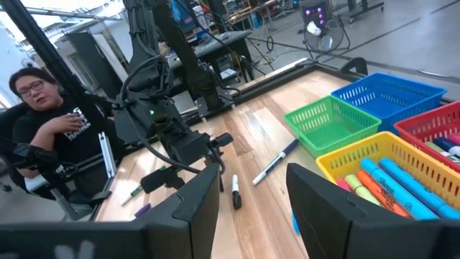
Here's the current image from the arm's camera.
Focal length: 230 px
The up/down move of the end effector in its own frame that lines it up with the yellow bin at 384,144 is 82 mm down.
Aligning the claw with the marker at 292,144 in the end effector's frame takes 116 mm right and 139 mm down.
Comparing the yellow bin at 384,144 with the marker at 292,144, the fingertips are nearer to the yellow bin.
